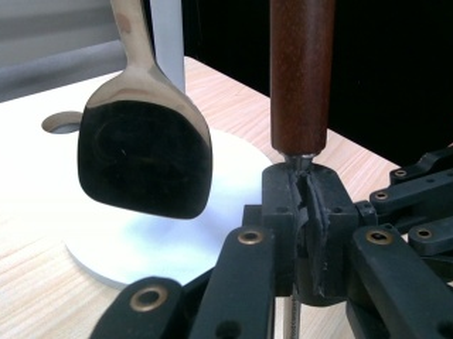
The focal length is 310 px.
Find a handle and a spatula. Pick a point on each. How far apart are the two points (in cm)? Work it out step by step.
Handle: at (133, 16), depth ≈ 16.1 cm
Spatula: at (145, 163), depth ≈ 20.9 cm
Difference in the image plane ≈ 7.8 cm
Depth difference = 20.9 - 16.1 = 4.8 cm
Straight-line distance = sqrt(difference in the image plane^2 + depth difference^2) = sqrt(7.8^2 + 4.8^2) = 9.2 cm
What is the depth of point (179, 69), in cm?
21.5
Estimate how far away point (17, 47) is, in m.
1.209
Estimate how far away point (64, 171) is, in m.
0.312
